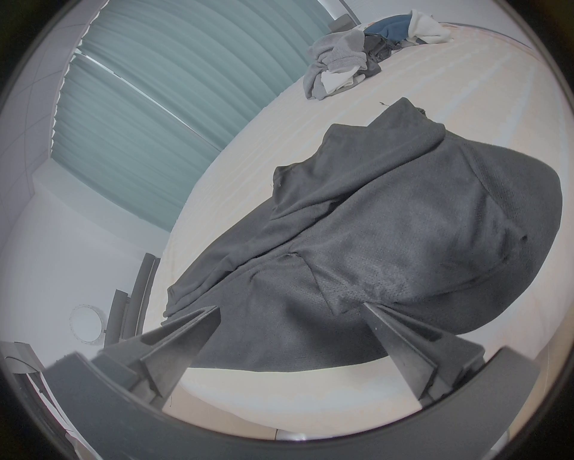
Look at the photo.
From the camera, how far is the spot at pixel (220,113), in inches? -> approx. 46.6in
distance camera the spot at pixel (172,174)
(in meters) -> approx. 1.509m
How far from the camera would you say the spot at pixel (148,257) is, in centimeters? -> approx. 171.6cm
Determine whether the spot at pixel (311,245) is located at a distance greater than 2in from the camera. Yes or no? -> yes
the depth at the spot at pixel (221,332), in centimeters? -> approx. 16.2cm
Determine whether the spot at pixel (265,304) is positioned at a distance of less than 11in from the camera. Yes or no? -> yes
